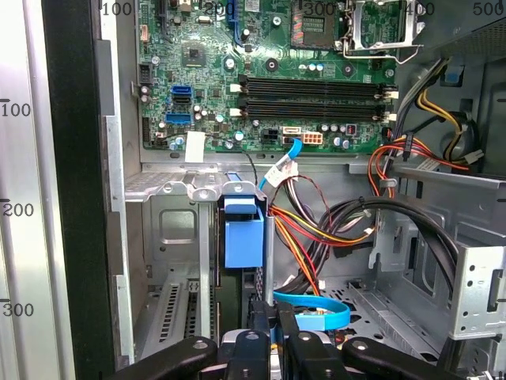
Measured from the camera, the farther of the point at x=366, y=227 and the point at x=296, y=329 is the point at x=366, y=227.
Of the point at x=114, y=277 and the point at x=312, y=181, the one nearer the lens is the point at x=114, y=277.
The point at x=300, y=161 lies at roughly 322 mm from the camera.
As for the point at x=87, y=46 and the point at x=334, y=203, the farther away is the point at x=334, y=203.
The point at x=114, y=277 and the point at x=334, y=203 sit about 244 mm from each other.
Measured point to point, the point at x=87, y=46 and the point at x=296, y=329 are 145 mm apart.
